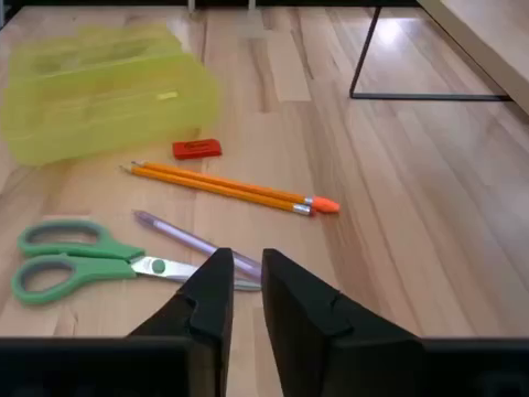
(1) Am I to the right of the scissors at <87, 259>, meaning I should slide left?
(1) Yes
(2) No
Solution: 1
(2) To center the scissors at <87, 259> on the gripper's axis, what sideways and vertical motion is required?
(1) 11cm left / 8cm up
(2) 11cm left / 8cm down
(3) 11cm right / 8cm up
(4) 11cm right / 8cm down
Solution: 2
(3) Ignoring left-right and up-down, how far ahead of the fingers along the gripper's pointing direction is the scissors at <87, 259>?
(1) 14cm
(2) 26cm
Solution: 1
